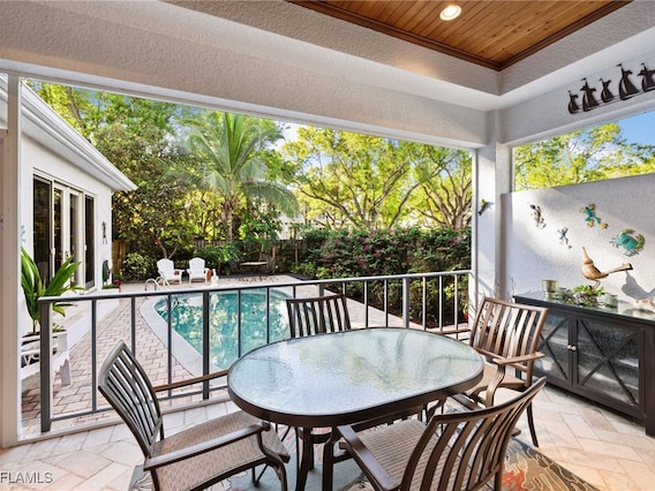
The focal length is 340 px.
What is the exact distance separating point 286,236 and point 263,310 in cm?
496

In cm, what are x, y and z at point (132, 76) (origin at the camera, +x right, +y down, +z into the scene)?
(-138, -119, 243)

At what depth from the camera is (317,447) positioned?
7.33 ft

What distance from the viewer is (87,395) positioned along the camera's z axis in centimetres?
311

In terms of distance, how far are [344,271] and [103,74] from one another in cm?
673

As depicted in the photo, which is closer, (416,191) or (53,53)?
(53,53)

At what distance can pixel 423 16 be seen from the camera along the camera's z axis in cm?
255

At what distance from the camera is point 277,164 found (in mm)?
11018

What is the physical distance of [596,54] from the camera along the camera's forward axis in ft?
8.38

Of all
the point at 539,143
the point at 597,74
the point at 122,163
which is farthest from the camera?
the point at 122,163

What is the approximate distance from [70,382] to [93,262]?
490 centimetres

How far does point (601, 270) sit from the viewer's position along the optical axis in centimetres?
289

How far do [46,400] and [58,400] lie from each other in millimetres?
734

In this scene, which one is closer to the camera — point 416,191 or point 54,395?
point 54,395

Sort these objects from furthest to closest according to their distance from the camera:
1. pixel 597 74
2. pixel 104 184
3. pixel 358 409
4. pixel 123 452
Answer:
pixel 104 184, pixel 597 74, pixel 123 452, pixel 358 409

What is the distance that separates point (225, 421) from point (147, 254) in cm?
1108

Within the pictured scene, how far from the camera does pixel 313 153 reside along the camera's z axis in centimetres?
989

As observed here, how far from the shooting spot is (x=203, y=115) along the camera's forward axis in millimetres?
10884

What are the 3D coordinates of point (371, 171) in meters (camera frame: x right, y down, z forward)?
(1.24, -2.04, 9.17)

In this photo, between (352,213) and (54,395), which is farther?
(352,213)

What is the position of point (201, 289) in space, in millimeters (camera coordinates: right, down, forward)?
(-1038, 368, 2825)

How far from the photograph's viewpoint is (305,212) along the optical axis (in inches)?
462

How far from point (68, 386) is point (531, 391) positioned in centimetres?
395
